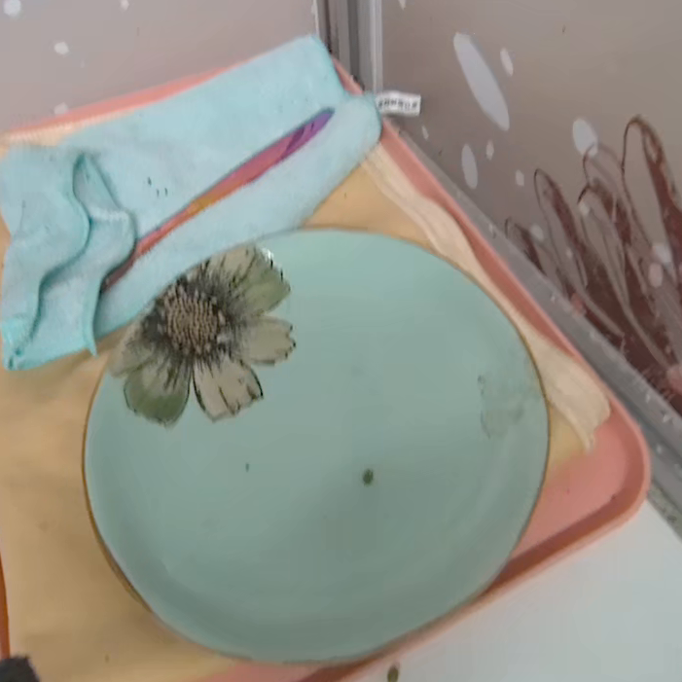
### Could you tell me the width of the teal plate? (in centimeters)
19.4 cm.

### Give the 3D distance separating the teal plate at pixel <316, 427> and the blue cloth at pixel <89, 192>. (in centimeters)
19.5 cm.

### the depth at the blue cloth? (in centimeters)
37.7 cm.

